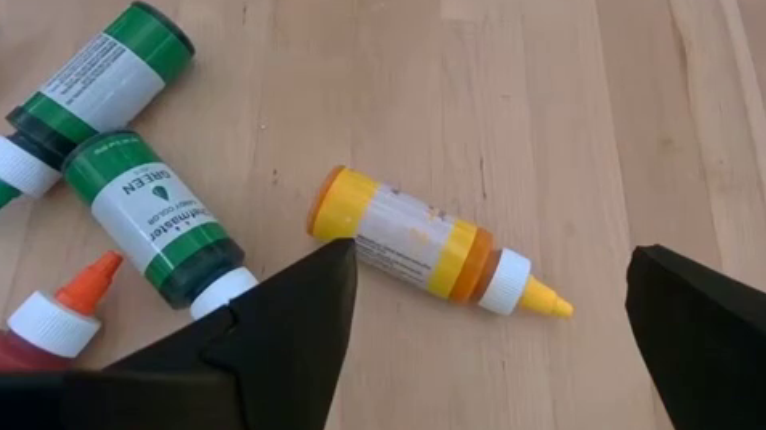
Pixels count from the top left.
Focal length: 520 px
fingertips to the red bottle at column 53, row 324, forward component along the gripper's axis only, in inches? Return JSON. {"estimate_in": 2.6}
What's the approach distance from the fingertips to the yellow food-colouring bottle at column 418, row 244, in inches? Return JSON. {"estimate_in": 3.8}
Relative to where the hand is now, is the red bottle at column 53, row 324 left or right? Return JSON. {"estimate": "left"}
How much up-down offset separates the red bottle at column 53, row 324 from the TCP's approach line in the tool frame, in inches? Return JSON. Positive means down. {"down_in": 2.6}
left/right distance from the fingertips to the yellow food-colouring bottle at column 418, row 244
Answer in inches. Return JSON. Use signs: + is right. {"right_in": -0.9}
